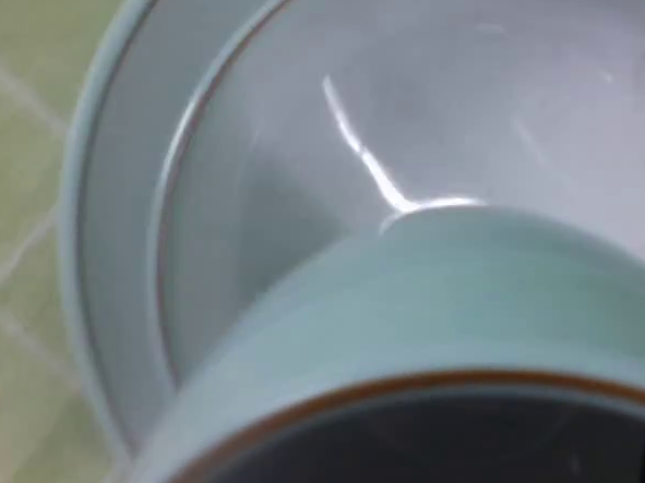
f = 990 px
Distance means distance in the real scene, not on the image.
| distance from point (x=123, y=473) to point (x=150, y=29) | 0.10 m |
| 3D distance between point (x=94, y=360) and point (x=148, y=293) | 0.02 m |
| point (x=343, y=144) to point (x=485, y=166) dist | 0.03 m |
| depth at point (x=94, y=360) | 0.21 m |
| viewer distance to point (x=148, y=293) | 0.22 m |
